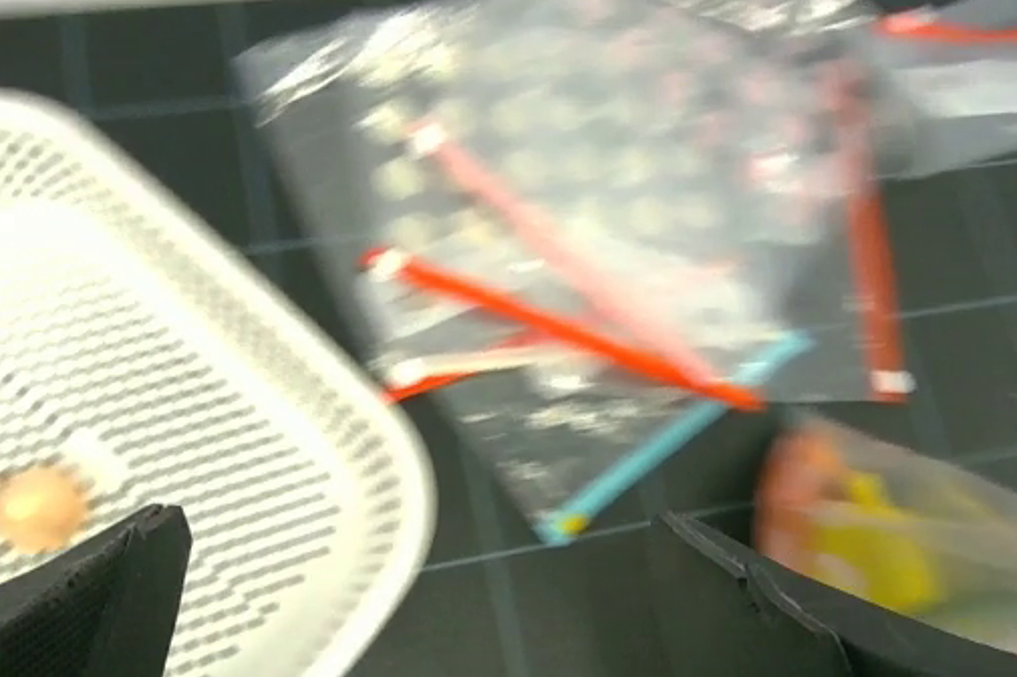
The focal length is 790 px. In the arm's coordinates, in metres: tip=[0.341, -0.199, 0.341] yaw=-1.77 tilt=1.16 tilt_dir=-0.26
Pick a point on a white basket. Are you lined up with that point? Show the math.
White basket: at (11, 305)
Where the gripper would land if lowered straight down: (356, 604)
Gap right in the picture ~ -0.205 m
Gap up in the picture ~ 0.176 m
Picture right, in the arm's axes = (cos(yaw), sin(yaw)) = (cos(-1.77), sin(-1.77)) = (-0.198, -0.980)
Picture up, in the arm's axes = (-sin(yaw), cos(yaw)) = (0.980, -0.198)
Move = gap right * picture right + gap up * picture up = -0.205 * (-0.198, -0.980) + 0.176 * (0.980, -0.198) = (0.213, 0.166) m
Target = tip + move = (0.341, -0.199) + (0.213, 0.166) = (0.554, -0.033) m
Distance to move = sqrt(0.213**2 + 0.166**2) = 0.270 m
Lined up (within 0.02 m)? 0.270 >= 0.02, so no
